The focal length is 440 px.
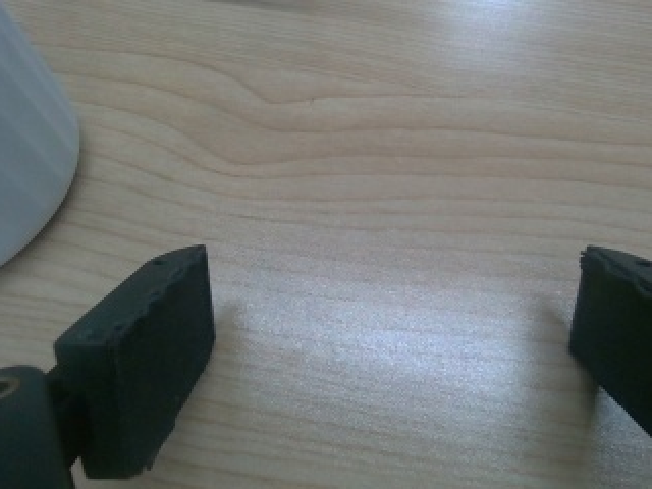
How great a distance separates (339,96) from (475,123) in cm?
4.3

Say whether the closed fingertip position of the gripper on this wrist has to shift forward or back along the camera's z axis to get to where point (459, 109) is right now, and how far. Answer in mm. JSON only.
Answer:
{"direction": "forward", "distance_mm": 22}

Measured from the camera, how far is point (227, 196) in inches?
4.81

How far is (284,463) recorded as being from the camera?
91mm

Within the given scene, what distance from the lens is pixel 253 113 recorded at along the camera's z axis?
5.36 inches

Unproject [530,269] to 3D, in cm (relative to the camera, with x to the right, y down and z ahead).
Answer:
(5.1, 0.6, 10.7)

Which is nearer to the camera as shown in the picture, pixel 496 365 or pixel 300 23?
pixel 496 365

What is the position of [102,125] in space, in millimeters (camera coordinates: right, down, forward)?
(-67, -36, 137)

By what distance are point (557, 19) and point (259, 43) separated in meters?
0.105

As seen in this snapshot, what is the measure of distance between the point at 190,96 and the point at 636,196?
134mm

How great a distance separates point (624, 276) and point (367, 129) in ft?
0.264

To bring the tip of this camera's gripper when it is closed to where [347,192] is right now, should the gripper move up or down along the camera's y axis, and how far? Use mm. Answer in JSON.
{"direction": "up", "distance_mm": 23}

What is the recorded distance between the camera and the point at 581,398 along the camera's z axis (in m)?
0.093

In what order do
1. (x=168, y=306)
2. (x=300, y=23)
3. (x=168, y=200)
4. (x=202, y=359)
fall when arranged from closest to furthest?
(x=168, y=306) → (x=202, y=359) → (x=168, y=200) → (x=300, y=23)

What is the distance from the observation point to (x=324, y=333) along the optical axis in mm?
103

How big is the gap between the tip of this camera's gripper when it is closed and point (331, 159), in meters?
0.039

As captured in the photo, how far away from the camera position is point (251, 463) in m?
0.091

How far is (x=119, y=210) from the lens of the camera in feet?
0.399

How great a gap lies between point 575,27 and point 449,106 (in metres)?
0.061

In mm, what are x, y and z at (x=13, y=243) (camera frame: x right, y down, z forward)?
(-75, 0, 110)

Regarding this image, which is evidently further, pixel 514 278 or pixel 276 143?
pixel 276 143

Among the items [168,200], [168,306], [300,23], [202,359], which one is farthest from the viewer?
[300,23]

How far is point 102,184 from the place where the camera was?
4.97 inches

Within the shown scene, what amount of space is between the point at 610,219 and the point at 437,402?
0.224 ft

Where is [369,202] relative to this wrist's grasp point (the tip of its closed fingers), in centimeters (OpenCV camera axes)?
(-0.4, -2.0, 0.7)

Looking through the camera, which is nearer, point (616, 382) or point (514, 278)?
point (616, 382)

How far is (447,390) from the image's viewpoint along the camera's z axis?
95 millimetres
